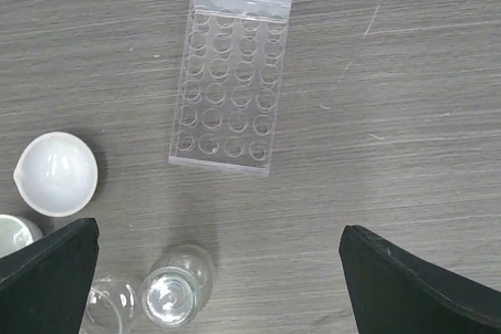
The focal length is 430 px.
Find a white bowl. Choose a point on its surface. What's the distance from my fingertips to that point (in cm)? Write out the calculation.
Where the fingertips would meet: at (216, 234), depth ≈ 14.9 cm
White bowl: at (58, 168), depth ≈ 34.0 cm
Forward = object depth - fingertip depth = 34.0 - 14.9 = 19.1 cm
Right of the fingertips ≈ -12.9 cm
Down from the fingertips ≈ -2.9 cm
Straight-line distance = √(forward² + right² + down²) = √(19.1² + (-12.9)² + (-2.9)²) = 23.2 cm
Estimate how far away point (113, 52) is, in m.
0.36
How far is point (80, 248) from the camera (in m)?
0.13
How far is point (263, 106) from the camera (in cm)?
34.7
